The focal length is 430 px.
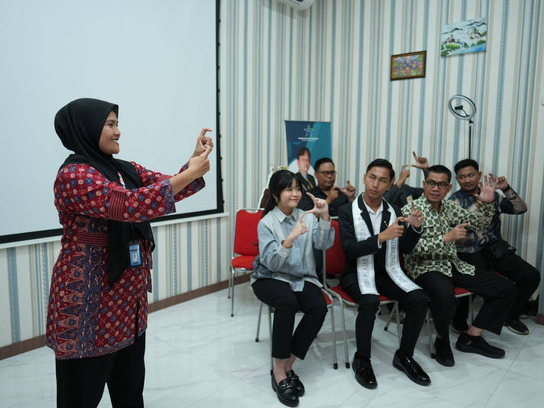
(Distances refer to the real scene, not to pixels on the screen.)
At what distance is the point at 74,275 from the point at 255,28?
3385 mm

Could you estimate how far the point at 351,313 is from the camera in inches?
137

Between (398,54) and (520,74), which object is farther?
(398,54)

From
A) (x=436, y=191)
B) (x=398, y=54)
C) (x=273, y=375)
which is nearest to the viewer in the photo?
(x=273, y=375)

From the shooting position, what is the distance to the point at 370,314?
2464 millimetres

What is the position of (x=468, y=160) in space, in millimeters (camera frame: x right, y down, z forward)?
(1505, -333, 3255)

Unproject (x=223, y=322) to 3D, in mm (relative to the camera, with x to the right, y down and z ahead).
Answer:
(-377, 922, 3327)

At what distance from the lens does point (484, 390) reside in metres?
2.33

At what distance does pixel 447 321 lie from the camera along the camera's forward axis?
2.62 metres

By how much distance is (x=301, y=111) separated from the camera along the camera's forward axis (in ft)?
15.5

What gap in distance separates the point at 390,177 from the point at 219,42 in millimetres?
2072

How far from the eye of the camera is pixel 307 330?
7.76 feet

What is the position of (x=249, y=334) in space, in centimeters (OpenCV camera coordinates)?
(-16, 95, 310)

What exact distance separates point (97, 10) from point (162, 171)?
1219 millimetres

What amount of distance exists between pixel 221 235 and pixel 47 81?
1.97m

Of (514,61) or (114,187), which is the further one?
(514,61)

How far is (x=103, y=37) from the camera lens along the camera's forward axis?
2980 millimetres

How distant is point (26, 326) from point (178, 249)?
1.26 meters

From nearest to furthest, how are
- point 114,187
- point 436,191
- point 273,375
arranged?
point 114,187
point 273,375
point 436,191

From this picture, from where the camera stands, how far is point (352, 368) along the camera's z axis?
2572 mm

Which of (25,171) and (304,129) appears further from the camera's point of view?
(304,129)

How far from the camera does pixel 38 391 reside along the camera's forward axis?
2.32 m

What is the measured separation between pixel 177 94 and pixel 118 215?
240cm
